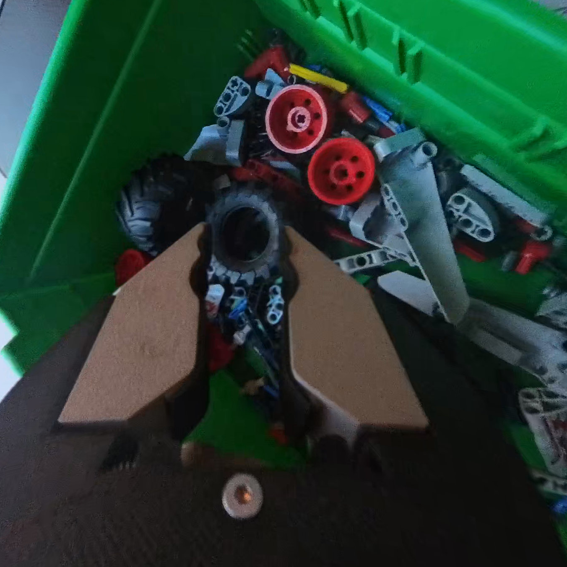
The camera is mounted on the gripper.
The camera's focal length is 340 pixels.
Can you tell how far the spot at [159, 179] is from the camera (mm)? 154 mm.
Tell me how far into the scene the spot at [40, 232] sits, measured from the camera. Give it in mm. Maybe 159 mm.
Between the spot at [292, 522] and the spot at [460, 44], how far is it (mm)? That's roughly 110 mm.
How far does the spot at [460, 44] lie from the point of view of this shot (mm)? That's 87 mm.
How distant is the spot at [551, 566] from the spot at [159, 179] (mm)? The distance is about 166 mm.
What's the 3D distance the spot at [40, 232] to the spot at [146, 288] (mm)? I'd say 113 mm.
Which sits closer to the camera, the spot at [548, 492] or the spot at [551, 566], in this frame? The spot at [551, 566] is closer to the camera.
